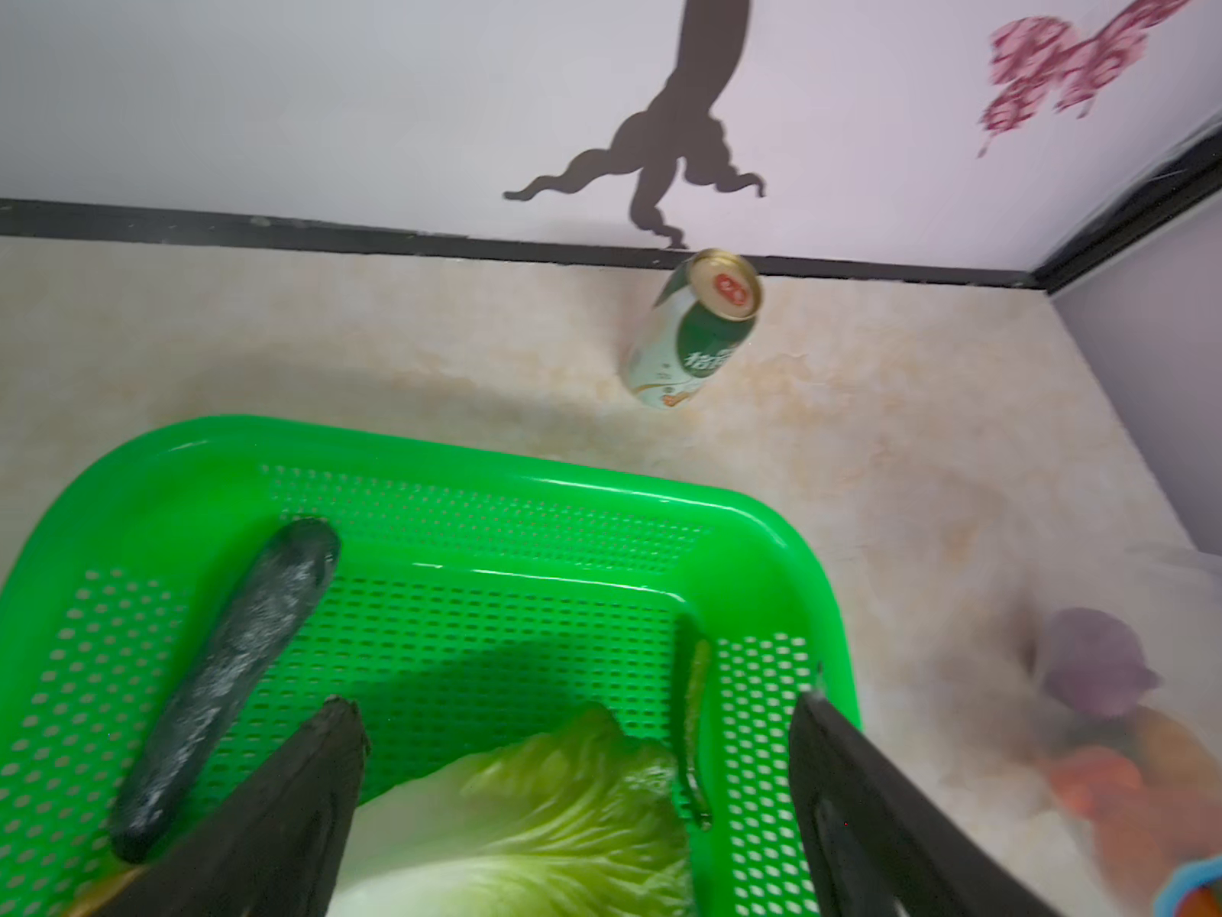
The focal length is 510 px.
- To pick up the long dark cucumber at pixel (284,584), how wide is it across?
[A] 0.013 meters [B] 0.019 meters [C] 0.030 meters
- [C]
